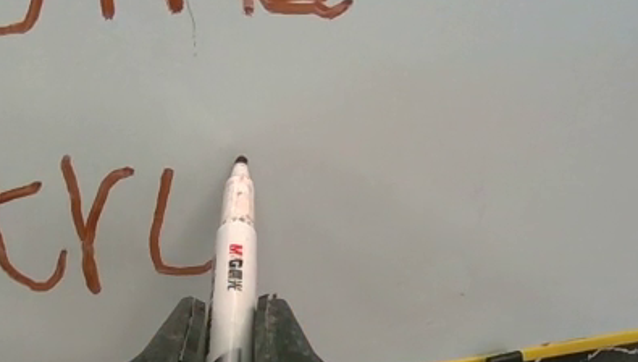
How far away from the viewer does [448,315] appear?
25.3 cm

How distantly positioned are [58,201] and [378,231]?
10.0cm

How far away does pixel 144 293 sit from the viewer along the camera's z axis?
21.2 cm

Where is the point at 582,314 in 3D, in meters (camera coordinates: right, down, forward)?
(0.100, 0.051, 0.272)

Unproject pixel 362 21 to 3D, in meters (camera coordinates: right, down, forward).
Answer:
(0.011, -0.043, 0.195)

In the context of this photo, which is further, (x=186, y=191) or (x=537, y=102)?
(x=537, y=102)

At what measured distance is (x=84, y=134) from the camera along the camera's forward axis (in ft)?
0.606

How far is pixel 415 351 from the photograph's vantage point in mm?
257

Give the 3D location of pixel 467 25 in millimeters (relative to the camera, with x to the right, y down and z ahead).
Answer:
(42, -44, 205)

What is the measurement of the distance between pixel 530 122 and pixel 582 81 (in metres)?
0.019

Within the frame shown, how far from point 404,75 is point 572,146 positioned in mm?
67

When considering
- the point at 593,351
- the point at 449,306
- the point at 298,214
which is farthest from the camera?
the point at 593,351

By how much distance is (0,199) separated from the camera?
0.607 feet

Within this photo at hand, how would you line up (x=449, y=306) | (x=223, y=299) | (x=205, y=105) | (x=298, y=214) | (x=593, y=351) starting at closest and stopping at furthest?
1. (x=223, y=299)
2. (x=205, y=105)
3. (x=298, y=214)
4. (x=449, y=306)
5. (x=593, y=351)

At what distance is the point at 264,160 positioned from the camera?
0.205 metres

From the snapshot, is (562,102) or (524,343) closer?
(562,102)

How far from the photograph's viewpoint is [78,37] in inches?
6.84

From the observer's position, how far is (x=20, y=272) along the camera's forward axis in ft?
0.643

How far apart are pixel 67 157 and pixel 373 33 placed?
0.297 ft

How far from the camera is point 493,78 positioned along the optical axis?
0.705ft

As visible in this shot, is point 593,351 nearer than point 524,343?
No

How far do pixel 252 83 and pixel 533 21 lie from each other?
0.084m

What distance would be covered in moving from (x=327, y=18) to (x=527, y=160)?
3.35 inches
